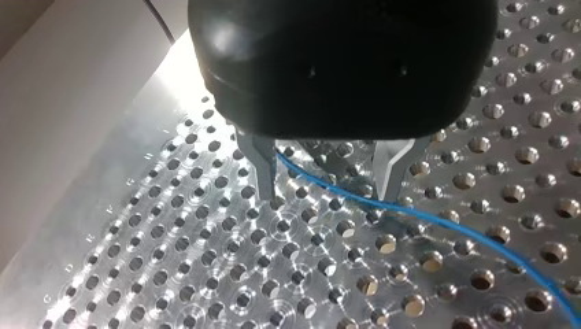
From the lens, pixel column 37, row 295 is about 0.241 metres away.
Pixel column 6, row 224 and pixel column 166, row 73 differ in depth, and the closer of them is pixel column 166, row 73.
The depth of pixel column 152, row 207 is 0.244 metres.
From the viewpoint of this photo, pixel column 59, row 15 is 2.032 metres away.
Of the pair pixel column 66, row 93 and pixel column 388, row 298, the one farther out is pixel column 66, row 93.
